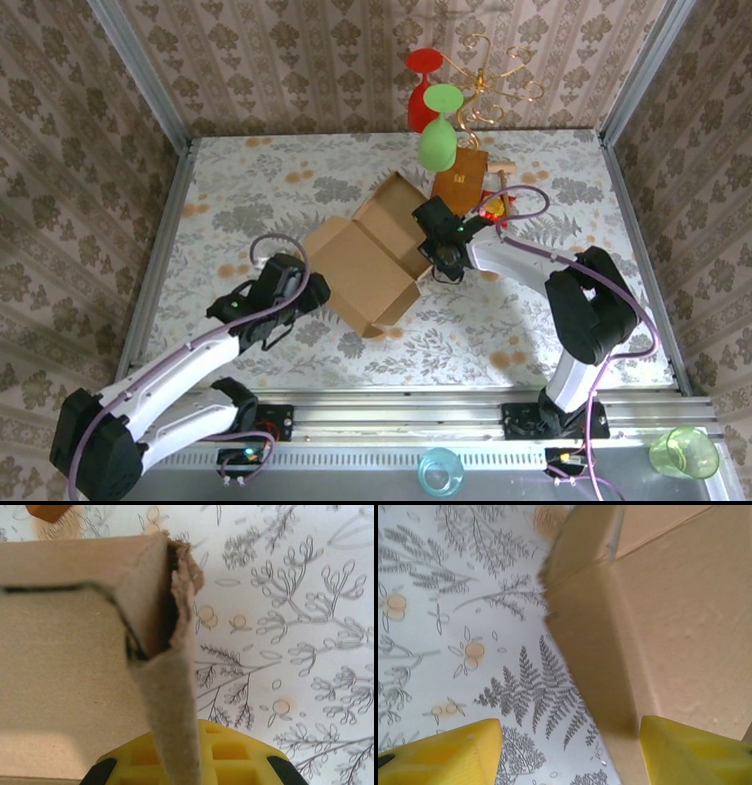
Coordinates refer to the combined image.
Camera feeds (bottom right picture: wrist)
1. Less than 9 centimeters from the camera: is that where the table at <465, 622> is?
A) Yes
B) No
B)
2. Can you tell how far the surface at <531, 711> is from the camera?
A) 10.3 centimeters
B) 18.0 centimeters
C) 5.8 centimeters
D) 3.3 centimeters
B)
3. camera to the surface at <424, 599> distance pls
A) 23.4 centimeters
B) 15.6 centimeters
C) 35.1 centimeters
B)
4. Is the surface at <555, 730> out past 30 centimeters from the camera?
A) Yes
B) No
B)
